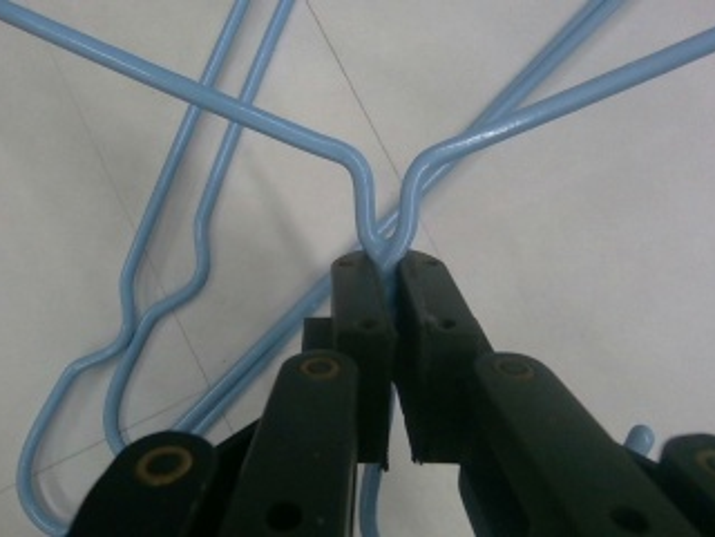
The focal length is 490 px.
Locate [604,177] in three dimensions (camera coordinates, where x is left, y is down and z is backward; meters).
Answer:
(-0.086, -0.032, -0.172)

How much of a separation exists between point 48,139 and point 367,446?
0.16m

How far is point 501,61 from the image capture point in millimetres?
173

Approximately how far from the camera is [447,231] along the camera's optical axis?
0.17 metres

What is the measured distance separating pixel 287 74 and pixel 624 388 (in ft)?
0.53

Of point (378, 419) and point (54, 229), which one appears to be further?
point (54, 229)

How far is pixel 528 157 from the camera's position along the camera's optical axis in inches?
6.77

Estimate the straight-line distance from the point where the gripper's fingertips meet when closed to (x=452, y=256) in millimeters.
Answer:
65

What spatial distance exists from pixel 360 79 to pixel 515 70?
54 millimetres

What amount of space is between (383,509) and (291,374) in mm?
121

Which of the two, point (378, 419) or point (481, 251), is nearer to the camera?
point (378, 419)

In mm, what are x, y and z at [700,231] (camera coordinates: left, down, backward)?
(-119, -13, -172)

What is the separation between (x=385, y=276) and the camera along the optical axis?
0.10m

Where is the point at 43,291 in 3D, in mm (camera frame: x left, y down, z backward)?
(112, 8, -168)

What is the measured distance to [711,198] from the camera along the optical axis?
17.2 cm

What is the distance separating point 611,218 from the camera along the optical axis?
0.563 feet

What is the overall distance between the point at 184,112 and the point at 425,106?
0.282ft

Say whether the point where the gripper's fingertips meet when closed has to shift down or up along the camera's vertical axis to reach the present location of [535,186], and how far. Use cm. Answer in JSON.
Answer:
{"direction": "up", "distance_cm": 3.5}

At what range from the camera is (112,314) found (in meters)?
0.17

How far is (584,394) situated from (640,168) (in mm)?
81

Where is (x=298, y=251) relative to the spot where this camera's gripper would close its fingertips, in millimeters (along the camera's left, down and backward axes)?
(25, -12, -57)

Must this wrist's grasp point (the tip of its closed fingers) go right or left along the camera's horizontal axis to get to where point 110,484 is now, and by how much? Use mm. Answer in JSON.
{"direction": "left", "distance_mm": 31}

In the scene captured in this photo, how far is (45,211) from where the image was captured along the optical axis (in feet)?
0.55

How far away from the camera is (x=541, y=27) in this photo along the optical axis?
0.569 ft

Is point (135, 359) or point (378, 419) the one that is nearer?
point (378, 419)
